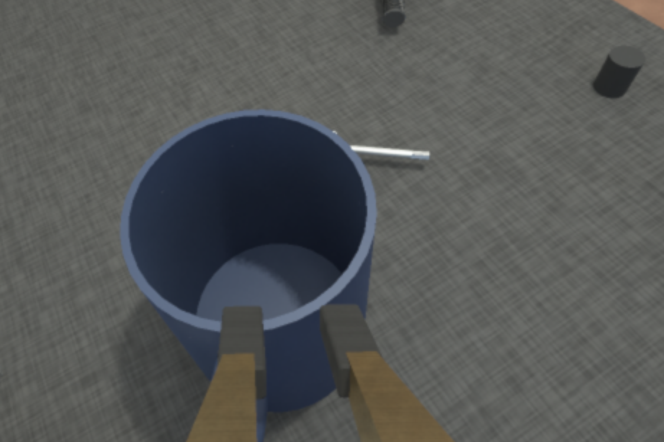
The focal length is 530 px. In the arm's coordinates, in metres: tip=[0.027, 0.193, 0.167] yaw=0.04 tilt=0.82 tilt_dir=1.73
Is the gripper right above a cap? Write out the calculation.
Cap: pixel (618, 71)
Spot straight below the gripper: (313, 426)
Offset right in the image ≈ 0.194 m
Offset up in the image ≈ 0.176 m
Image right, in the arm's axes = (cos(yaw), sin(yaw)) = (cos(0.04), sin(0.04)) = (0.999, 0.040)
Image up, in the arm's axes = (-sin(yaw), cos(yaw)) = (-0.040, 0.999)
Move = offset right × image right + offset up × image up = 0.194 × (0.999, 0.040) + 0.176 × (-0.040, 0.999) = (0.187, 0.184) m
New position = tip + move = (0.027, 0.193) + (0.187, 0.184) = (0.214, 0.377) m
Length of the move = √(0.187² + 0.184²) = 0.262 m
Lined up (within 0.02 m)? 0.262 ≥ 0.02, so no
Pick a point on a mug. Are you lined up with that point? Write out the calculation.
Mug: pixel (254, 241)
Spot straight below the gripper: (313, 426)
Offset right in the image ≈ -0.024 m
Offset up in the image ≈ 0.091 m
Image right, in the arm's axes = (cos(yaw), sin(yaw)) = (cos(0.04), sin(0.04)) = (0.999, 0.040)
Image up, in the arm's axes = (-sin(yaw), cos(yaw)) = (-0.040, 0.999)
Move = offset right × image right + offset up × image up = -0.024 × (0.999, 0.040) + 0.091 × (-0.040, 0.999) = (-0.028, 0.090) m
New position = tip + move = (0.027, 0.193) + (-0.028, 0.090) = (-0.001, 0.283) m
Length of the move = √((-0.028)² + 0.090²) = 0.094 m
Lined up (within 0.02 m)? 0.094 ≥ 0.02, so no
